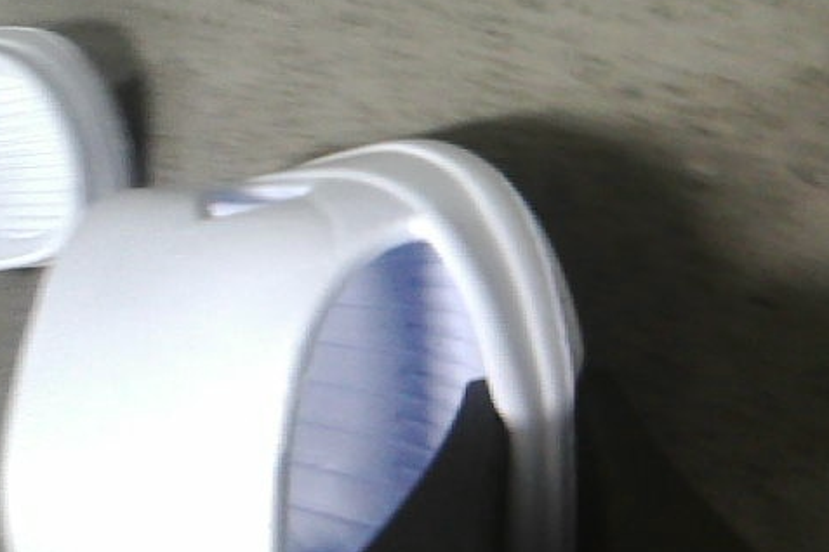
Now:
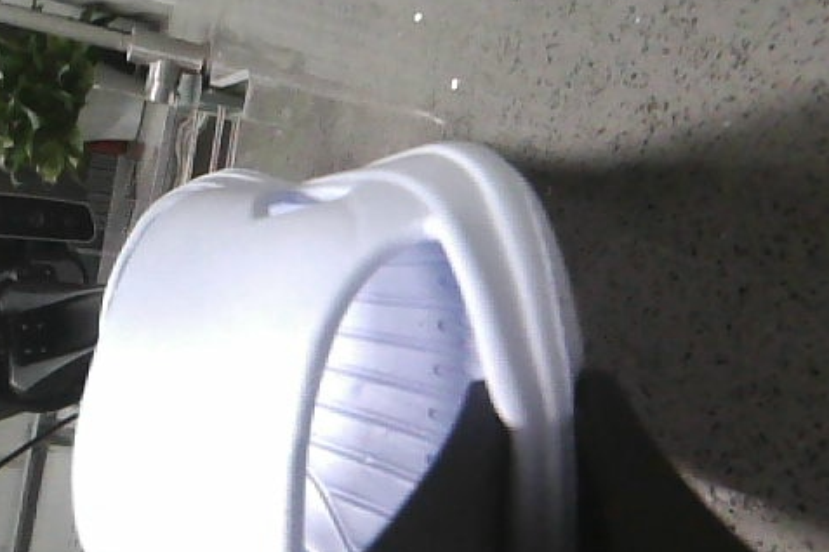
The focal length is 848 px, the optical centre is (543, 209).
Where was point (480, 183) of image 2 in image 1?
moved
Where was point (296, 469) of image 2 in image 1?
moved
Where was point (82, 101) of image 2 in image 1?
out of view
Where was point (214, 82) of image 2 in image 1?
out of view
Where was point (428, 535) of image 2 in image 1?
on the gripper
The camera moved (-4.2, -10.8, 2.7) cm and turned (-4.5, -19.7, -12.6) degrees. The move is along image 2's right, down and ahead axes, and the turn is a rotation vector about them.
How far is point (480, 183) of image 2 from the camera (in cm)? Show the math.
In image 1: it moved, so can't triangulate
Estimated depth ≈ 12.7 cm
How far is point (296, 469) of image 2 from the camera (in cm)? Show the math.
In image 1: it moved, so can't triangulate
Estimated depth ≈ 12.5 cm
